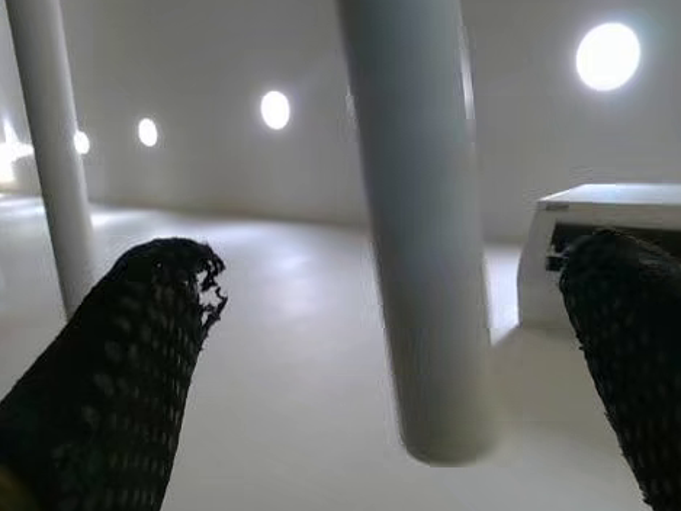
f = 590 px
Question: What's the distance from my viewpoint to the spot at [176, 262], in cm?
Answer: About 8.4 cm from the camera.

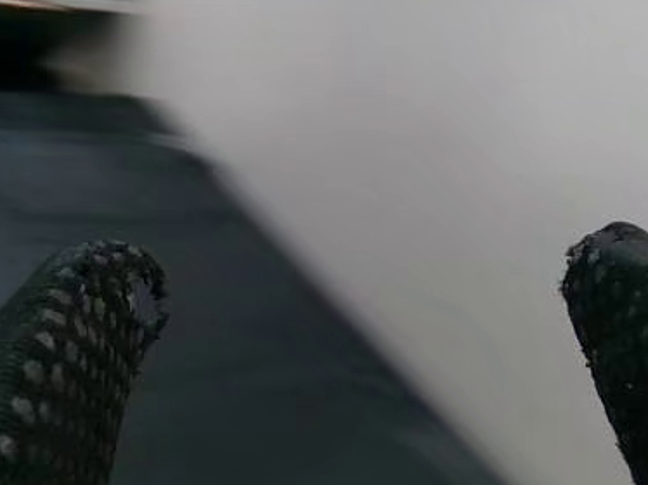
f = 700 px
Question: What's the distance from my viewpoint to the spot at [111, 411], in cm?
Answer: About 8.3 cm from the camera.

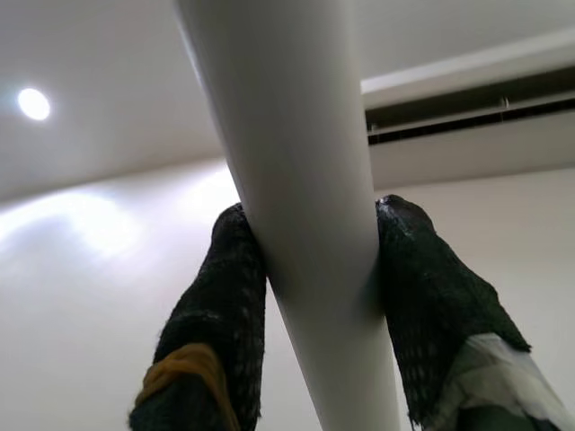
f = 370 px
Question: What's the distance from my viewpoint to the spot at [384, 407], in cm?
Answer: About 10.3 cm from the camera.

